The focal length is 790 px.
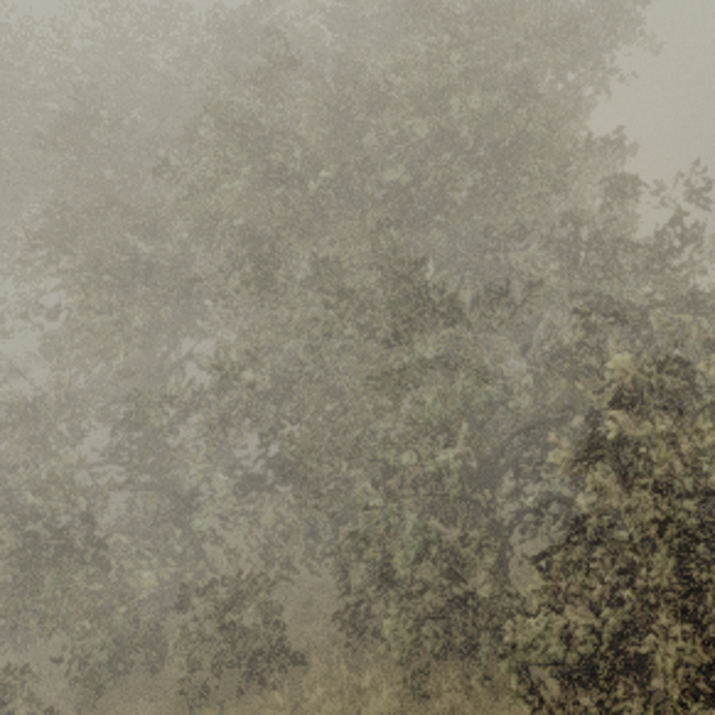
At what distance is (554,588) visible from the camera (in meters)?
10.6

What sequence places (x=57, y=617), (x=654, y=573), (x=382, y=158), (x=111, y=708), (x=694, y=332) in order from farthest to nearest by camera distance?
(x=111, y=708) → (x=57, y=617) → (x=382, y=158) → (x=694, y=332) → (x=654, y=573)

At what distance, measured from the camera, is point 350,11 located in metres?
17.5

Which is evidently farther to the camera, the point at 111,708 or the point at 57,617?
the point at 111,708

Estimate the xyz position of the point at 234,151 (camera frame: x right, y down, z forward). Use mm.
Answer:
(-2079, -3600, 13100)

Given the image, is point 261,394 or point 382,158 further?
point 261,394

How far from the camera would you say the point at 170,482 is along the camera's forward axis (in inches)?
906

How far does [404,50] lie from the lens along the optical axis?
16425mm

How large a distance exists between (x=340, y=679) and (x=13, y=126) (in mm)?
14345

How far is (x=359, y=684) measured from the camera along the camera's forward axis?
14.5 metres

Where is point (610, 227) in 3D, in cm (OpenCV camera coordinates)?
(587, -311, 1760)

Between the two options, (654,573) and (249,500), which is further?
(249,500)

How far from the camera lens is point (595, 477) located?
9425 millimetres

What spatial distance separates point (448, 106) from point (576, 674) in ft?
30.9

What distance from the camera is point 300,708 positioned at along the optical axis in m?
15.4

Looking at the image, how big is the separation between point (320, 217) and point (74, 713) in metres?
12.4

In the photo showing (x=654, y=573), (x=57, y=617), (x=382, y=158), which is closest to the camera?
(x=654, y=573)

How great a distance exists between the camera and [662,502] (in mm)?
8614

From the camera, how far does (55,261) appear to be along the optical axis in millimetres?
16766

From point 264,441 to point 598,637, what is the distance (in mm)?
7754

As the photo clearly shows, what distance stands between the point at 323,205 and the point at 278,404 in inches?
203

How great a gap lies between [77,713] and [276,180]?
13.1 meters

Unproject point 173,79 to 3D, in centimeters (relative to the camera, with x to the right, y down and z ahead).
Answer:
(-469, -717, 1932)
